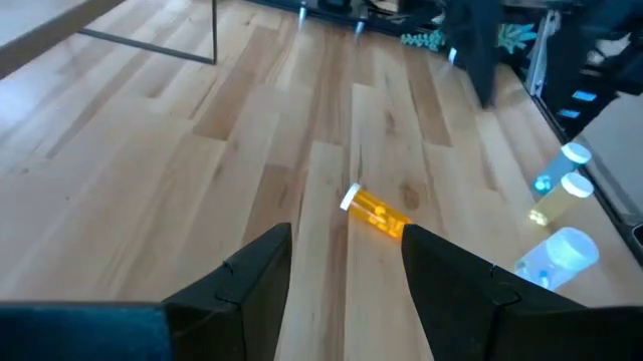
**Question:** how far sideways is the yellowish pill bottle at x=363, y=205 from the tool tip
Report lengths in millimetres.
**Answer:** Right: 26 mm

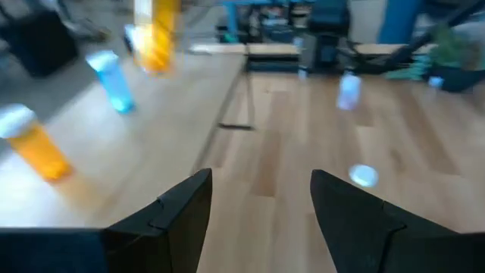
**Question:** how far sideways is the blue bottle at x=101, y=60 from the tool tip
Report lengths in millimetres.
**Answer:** Left: 158 mm

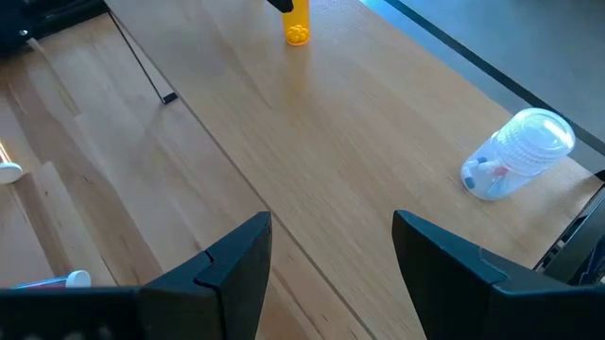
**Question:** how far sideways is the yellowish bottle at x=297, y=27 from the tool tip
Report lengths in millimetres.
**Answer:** Left: 20 mm

